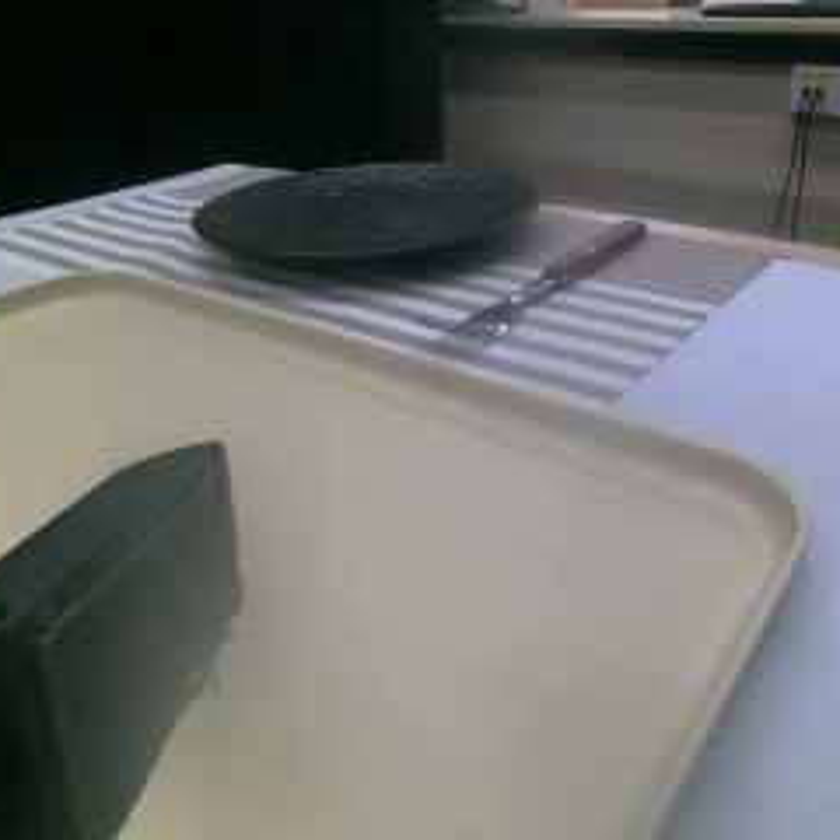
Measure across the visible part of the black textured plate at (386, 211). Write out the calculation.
True size ≈ 19.9 cm
Opposite edges: (194, 226), (536, 200)
Size in the image = √((536 - 194)² + (226 - 200)²) = 343 px
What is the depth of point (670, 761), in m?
0.150
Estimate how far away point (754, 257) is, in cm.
42.4
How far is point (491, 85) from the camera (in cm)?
162.2
